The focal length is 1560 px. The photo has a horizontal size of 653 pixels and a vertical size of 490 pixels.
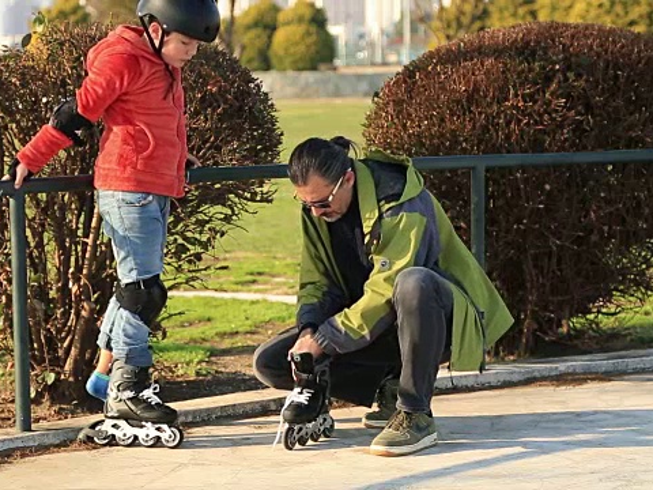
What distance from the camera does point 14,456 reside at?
550cm

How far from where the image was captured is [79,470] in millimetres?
5279

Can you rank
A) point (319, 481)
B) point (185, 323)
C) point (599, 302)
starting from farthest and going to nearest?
point (185, 323) → point (599, 302) → point (319, 481)

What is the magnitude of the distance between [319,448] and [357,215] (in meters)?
0.83

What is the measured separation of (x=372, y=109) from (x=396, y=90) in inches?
9.8

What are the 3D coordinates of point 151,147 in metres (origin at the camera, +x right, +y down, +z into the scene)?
(-0.60, -0.33, 5.35)

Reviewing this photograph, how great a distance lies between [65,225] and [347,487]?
182 cm

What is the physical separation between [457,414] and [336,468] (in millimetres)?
956

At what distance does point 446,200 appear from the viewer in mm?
6956

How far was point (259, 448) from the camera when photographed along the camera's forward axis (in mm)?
5582

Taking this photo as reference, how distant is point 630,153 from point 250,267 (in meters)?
5.50

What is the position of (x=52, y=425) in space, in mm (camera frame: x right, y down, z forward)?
(-1014, 667, 5772)

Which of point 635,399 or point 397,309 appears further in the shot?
point 635,399

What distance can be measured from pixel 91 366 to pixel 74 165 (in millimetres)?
908

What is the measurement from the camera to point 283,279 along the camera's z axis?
11012mm

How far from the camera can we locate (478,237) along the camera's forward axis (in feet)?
21.8

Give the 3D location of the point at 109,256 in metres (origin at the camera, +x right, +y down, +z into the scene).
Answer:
(-0.86, 0.05, 6.18)

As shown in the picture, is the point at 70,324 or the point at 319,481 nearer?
the point at 319,481

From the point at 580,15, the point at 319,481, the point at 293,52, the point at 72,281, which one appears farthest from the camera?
the point at 293,52

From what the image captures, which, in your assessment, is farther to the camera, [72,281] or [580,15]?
[580,15]

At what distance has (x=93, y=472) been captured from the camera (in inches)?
206

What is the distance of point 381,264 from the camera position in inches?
210

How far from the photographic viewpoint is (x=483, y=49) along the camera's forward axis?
23.1 ft
